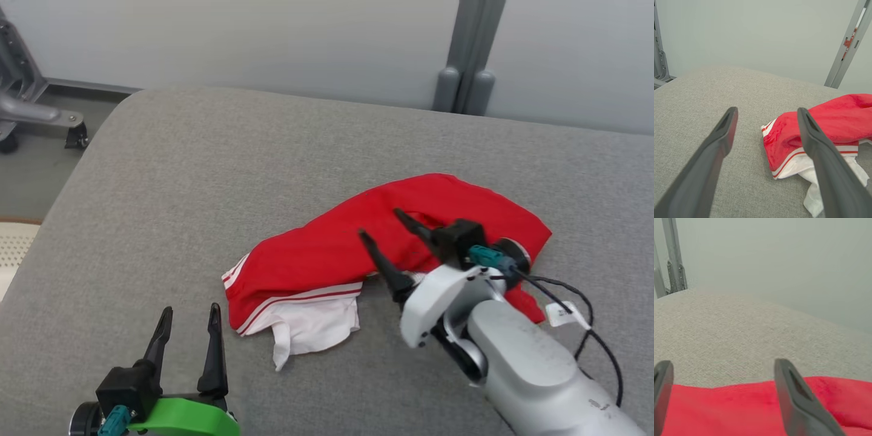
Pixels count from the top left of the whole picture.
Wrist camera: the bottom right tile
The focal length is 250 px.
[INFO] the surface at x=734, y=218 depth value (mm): 772
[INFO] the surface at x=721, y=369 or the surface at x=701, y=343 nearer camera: surface at x=721, y=369
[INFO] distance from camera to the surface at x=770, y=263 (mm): 762
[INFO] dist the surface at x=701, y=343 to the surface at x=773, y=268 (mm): 470
